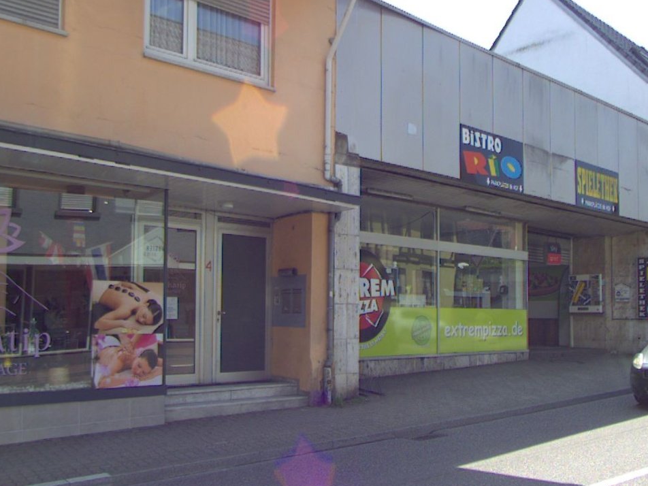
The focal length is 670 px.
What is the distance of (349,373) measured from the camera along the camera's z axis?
1007cm

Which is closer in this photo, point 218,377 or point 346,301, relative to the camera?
point 218,377

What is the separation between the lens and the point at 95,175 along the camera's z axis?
792 centimetres

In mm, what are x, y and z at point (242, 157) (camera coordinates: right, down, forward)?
(-1107, -1105, 9126)

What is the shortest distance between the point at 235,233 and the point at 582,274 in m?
12.1

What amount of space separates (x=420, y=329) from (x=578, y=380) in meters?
3.05

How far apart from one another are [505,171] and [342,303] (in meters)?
5.08

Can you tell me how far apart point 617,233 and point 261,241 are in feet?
40.6

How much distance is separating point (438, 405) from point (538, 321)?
12233mm

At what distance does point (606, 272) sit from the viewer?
62.1 feet

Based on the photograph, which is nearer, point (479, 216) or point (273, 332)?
point (273, 332)

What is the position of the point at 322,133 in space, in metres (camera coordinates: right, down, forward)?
(-0.03, -1.56, 10.03)

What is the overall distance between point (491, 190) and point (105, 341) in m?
8.64

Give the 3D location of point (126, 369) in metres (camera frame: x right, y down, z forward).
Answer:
(-2.33, 1.43, 7.76)

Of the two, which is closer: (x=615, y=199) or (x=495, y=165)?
(x=495, y=165)

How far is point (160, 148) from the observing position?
824cm

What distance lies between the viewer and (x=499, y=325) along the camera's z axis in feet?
50.1

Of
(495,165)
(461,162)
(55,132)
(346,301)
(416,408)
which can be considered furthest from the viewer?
(495,165)

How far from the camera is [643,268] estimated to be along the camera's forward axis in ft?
59.7

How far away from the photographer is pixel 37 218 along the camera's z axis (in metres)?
13.1

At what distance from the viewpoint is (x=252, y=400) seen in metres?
8.95

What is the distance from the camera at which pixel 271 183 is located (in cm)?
854

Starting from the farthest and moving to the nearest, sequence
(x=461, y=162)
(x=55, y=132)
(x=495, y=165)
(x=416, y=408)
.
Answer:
(x=495, y=165), (x=461, y=162), (x=416, y=408), (x=55, y=132)
